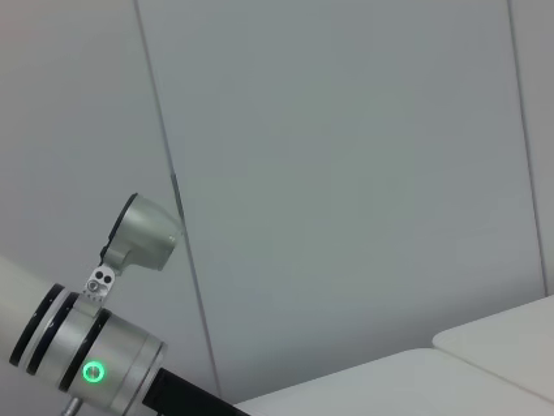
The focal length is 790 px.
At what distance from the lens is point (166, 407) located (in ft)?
1.600

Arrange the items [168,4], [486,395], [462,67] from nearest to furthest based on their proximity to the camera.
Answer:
[486,395]
[168,4]
[462,67]

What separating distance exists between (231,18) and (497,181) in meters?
0.351

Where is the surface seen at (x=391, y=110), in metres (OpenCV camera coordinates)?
(0.123, -0.105, 0.850)

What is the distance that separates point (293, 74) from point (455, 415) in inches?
14.51

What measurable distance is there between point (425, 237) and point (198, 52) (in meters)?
0.323

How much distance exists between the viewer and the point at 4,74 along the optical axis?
2.414ft

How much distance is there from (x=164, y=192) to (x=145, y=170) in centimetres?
3.0

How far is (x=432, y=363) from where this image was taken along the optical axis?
77.1 centimetres

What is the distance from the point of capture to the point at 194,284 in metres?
0.821

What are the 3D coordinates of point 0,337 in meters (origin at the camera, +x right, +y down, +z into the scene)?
(-0.162, 0.075, 0.461)

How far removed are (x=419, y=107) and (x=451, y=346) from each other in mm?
255

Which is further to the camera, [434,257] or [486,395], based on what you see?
[434,257]

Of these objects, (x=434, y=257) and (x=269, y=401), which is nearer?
(x=269, y=401)

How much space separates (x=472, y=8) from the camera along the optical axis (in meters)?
0.858

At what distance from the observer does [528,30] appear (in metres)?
0.881

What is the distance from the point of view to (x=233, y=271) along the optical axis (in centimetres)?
82.9

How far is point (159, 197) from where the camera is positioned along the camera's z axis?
79.7cm

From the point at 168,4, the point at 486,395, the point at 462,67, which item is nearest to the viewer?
the point at 486,395

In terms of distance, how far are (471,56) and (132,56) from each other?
366mm

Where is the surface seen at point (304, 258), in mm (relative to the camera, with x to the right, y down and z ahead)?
(29, 55, 849)

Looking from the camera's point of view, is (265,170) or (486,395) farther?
(265,170)

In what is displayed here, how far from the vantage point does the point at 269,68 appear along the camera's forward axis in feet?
2.648
